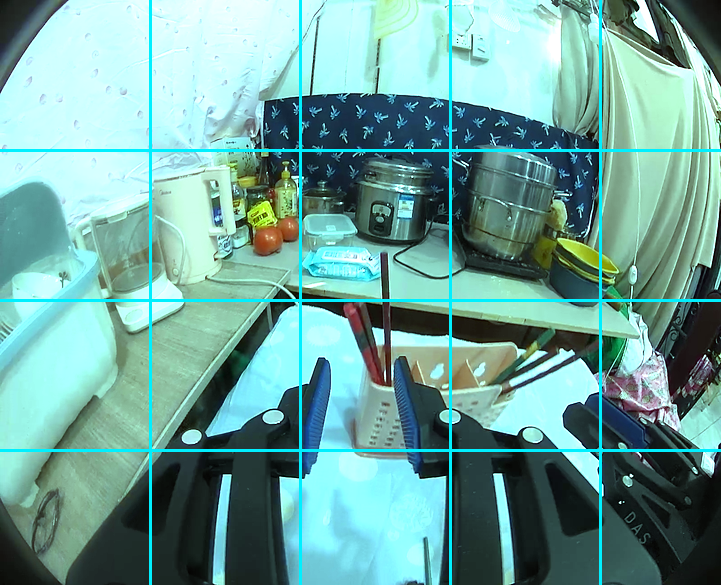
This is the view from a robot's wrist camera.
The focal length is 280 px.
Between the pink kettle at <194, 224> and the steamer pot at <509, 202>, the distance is 77 cm.
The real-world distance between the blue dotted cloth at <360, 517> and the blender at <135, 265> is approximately 53 cm.
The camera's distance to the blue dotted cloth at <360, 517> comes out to 23 cm.
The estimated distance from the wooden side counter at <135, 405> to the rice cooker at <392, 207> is 78 cm.
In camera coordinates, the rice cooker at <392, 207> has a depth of 79 cm.
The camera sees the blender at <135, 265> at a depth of 38 cm.
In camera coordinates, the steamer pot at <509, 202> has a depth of 65 cm.
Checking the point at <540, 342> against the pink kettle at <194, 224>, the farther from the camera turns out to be the pink kettle at <194, 224>.
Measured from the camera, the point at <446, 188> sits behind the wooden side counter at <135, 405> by 77 cm.
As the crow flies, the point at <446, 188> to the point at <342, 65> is 71 cm.
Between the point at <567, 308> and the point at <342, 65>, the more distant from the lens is the point at <342, 65>.
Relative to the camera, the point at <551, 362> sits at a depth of 47 cm.
